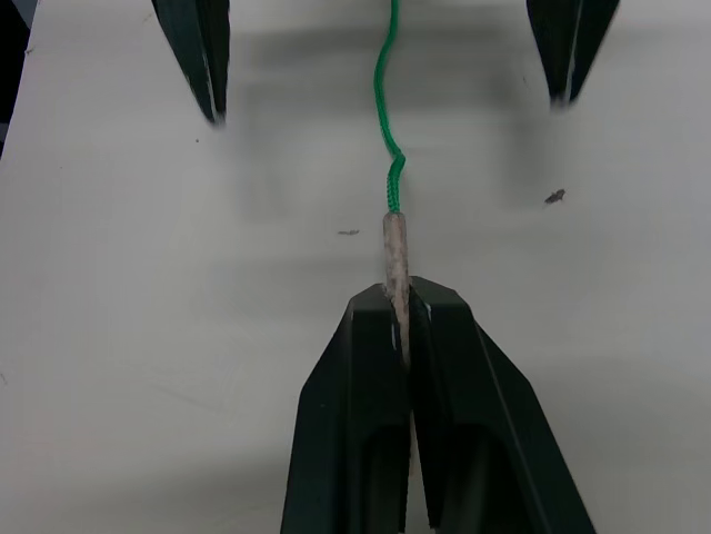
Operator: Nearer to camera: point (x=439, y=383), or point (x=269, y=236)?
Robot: point (x=439, y=383)
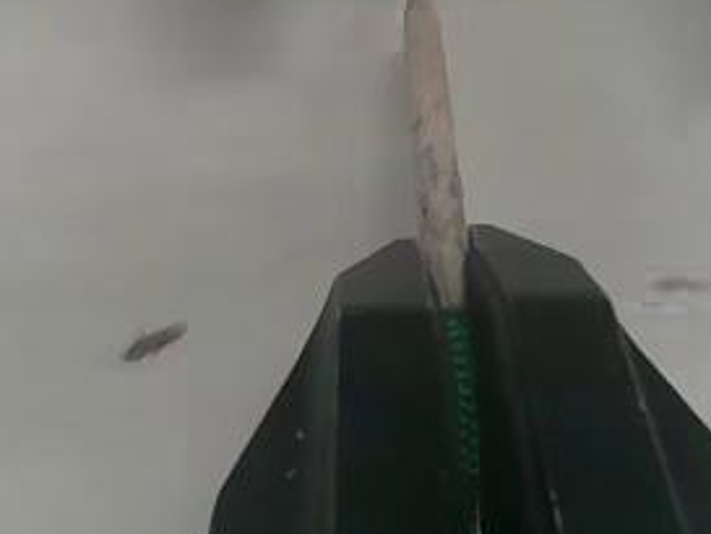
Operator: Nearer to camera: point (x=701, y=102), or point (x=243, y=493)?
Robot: point (x=243, y=493)
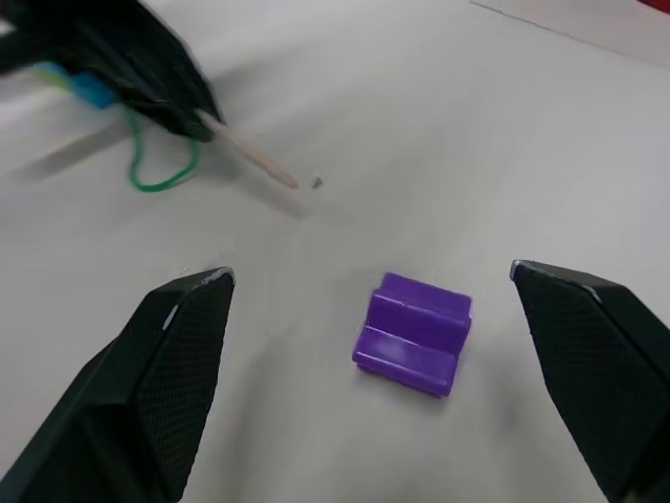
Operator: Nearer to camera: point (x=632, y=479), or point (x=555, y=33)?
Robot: point (x=632, y=479)
